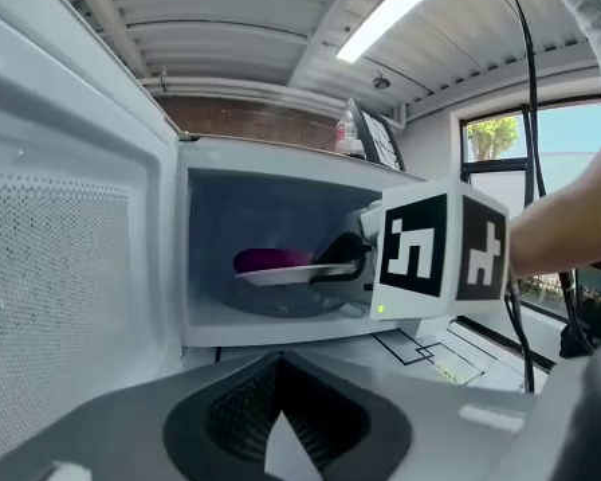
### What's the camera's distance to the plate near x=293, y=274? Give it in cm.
Roughly 24.8 cm from the viewpoint.

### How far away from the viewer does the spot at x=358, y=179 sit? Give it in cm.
Estimated at 24.2 cm.

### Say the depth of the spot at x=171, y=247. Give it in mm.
Estimated at 169 mm.

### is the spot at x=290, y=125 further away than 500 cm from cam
No.

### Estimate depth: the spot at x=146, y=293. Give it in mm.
132 mm, roughly.

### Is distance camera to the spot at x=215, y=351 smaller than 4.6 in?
No.

